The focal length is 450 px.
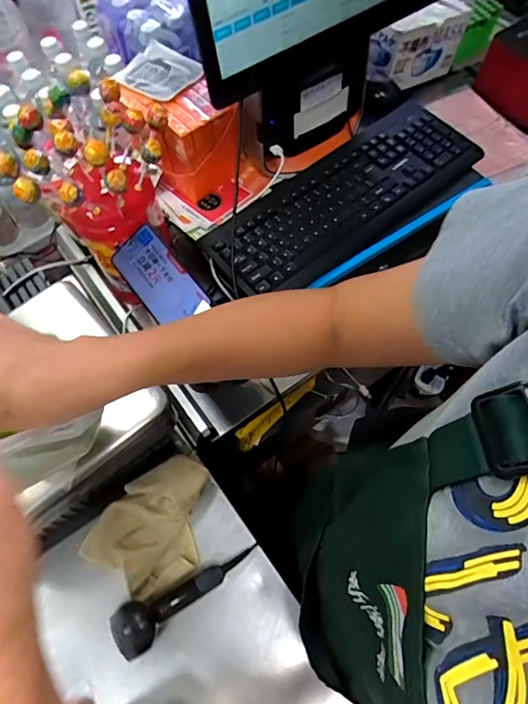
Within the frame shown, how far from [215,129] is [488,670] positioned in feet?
2.144

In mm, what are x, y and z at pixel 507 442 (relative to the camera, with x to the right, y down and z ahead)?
(108, 41, 204)

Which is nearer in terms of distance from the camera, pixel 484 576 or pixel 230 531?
pixel 484 576

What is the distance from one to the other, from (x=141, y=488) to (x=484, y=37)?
1.233 meters

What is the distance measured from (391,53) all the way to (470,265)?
0.887m

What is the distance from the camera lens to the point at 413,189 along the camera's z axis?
729 mm

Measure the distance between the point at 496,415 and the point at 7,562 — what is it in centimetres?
21.9

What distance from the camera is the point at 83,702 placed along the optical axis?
53.5 cm

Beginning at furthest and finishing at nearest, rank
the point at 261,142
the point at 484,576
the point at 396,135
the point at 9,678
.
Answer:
1. the point at 396,135
2. the point at 261,142
3. the point at 484,576
4. the point at 9,678

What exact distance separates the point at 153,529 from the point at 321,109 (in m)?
0.674

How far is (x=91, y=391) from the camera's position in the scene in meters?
0.281

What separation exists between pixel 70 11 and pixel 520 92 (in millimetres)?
2275

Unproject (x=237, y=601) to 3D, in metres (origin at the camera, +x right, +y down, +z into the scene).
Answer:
(-0.036, 0.338, 0.588)

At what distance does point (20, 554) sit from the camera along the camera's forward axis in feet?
0.572

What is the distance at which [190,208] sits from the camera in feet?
2.363

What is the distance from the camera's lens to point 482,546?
20.9cm

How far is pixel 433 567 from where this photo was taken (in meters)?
0.227

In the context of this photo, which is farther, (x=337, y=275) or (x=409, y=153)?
(x=409, y=153)

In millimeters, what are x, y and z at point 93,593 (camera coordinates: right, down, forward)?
(-244, 346, 610)

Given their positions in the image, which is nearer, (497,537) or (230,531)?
(497,537)

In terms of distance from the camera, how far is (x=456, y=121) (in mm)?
1036

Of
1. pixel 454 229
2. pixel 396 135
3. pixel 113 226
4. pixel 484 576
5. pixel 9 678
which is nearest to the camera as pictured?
pixel 9 678

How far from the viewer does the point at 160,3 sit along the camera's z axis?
0.889 metres
